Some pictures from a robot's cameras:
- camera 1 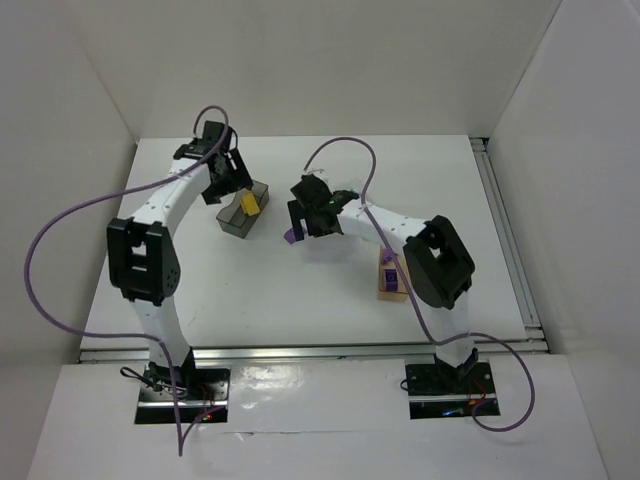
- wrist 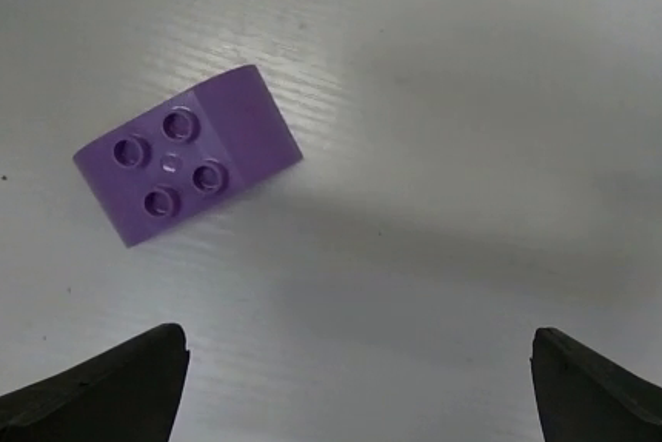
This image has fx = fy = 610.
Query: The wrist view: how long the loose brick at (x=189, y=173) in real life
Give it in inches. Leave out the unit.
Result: 2.3
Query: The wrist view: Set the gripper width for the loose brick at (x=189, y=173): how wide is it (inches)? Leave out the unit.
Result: 1.2
